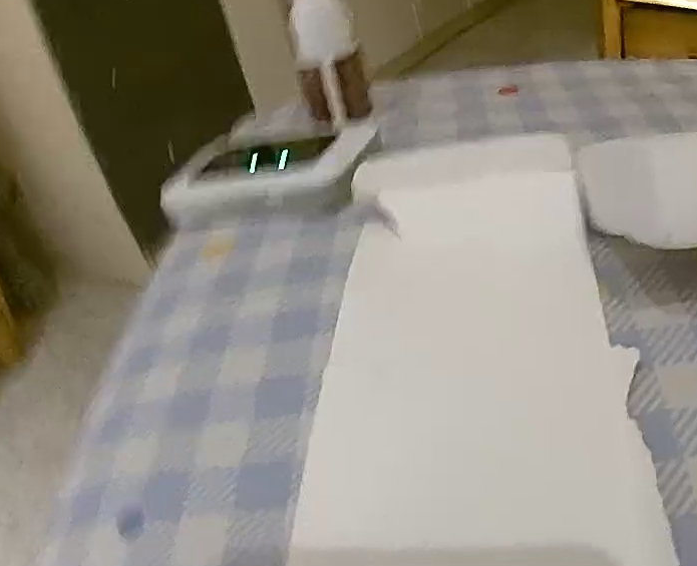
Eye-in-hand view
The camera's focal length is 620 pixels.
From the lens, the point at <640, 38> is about 48 in away.
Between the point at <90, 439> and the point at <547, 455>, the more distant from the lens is the point at <90, 439>.
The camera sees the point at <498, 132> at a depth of 11 in.
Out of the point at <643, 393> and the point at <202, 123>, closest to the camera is the point at <643, 393>.
